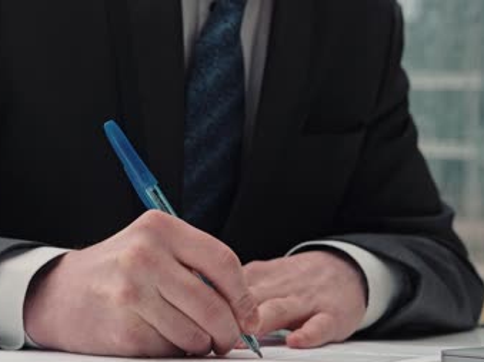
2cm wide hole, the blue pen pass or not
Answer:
yes
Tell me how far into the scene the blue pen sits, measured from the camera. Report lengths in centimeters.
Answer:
96.2
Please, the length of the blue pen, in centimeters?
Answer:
14.0
